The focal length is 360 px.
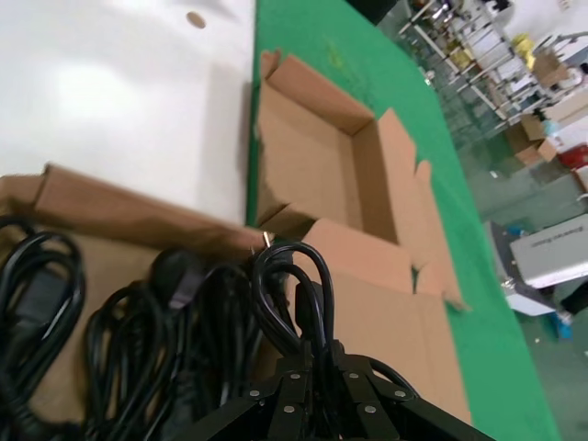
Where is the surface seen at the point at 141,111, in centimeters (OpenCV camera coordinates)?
(-15.4, -11.1, 35.6)

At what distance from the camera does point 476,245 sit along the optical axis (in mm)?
722

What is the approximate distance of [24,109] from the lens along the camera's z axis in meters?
0.283

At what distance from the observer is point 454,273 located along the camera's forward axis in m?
0.609

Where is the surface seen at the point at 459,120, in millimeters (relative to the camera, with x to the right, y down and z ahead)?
(1829, -1138, 3995)

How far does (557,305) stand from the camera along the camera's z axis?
2400 millimetres

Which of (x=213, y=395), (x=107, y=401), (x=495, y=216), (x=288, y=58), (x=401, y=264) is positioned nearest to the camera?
(x=107, y=401)

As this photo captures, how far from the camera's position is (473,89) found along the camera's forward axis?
4913 millimetres

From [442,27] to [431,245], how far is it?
4.749 m

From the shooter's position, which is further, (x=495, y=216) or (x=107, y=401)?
(x=495, y=216)

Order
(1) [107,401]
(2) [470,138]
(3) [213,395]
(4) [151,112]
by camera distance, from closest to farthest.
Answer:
1. (1) [107,401]
2. (3) [213,395]
3. (4) [151,112]
4. (2) [470,138]

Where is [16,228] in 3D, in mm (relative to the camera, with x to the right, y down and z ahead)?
(-184, 4, 234)

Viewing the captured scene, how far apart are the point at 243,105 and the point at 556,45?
630.3cm

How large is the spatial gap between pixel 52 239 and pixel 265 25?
488mm

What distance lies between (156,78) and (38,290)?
262 mm

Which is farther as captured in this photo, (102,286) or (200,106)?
(200,106)

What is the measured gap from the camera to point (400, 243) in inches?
17.78

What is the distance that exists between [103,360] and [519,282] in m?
2.448

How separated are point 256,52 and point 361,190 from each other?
256 mm

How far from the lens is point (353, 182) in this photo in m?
0.538

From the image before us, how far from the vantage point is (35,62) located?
1.007ft

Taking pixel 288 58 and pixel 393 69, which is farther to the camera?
pixel 393 69

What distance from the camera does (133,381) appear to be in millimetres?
229
